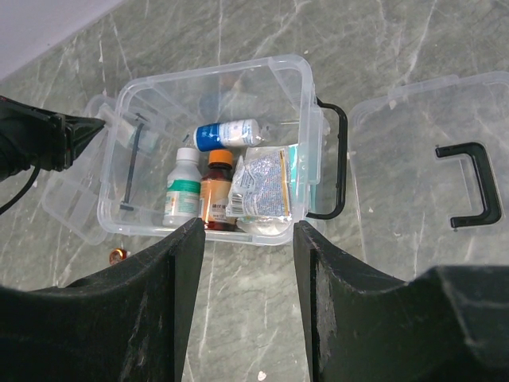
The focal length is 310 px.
As seen in the photo, from the gripper the white bottle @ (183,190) is off to the left.
To sit at the horizontal centre of the frame, the black handle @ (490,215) should move left.
